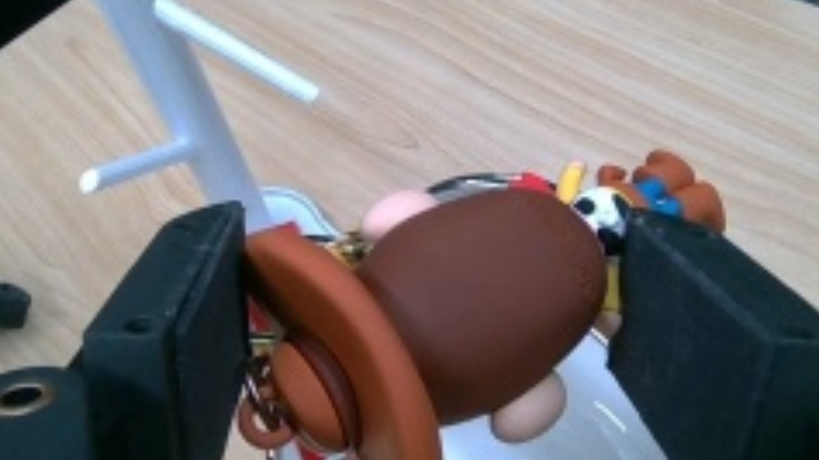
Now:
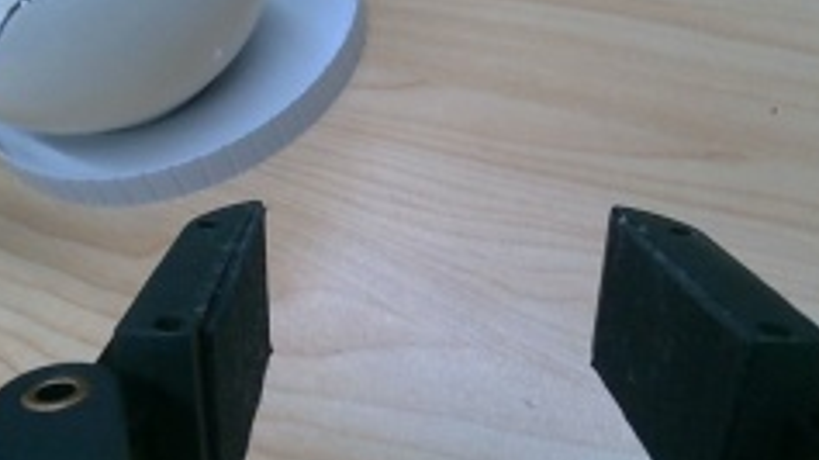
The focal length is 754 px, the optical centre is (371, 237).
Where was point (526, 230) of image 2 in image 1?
out of view
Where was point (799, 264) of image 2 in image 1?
out of view
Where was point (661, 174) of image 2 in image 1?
out of view
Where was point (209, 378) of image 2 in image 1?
on the gripper
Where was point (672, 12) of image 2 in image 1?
out of view
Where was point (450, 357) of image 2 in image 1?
out of view
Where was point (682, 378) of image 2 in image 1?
on the gripper
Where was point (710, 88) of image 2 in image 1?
out of view
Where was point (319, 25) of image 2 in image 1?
out of view
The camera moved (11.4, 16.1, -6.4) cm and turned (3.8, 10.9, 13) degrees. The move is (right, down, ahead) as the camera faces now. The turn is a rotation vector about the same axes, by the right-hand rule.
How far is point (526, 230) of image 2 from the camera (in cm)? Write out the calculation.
In image 1: out of view, so can't triangulate
Estimated depth: about 23.9 cm
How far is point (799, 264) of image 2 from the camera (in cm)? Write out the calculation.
In image 1: out of view, so can't triangulate
Estimated depth: about 21.6 cm
